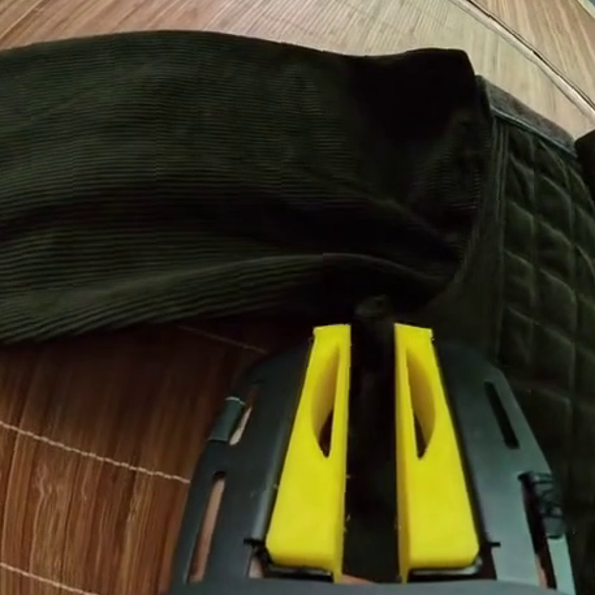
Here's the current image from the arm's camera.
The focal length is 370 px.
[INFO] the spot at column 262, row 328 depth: 194 mm
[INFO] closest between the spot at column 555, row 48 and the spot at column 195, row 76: the spot at column 195, row 76
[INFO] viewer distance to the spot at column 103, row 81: 197 mm
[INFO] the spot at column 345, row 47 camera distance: 263 mm
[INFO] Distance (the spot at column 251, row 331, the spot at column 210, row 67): 174 mm
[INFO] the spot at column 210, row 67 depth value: 216 mm
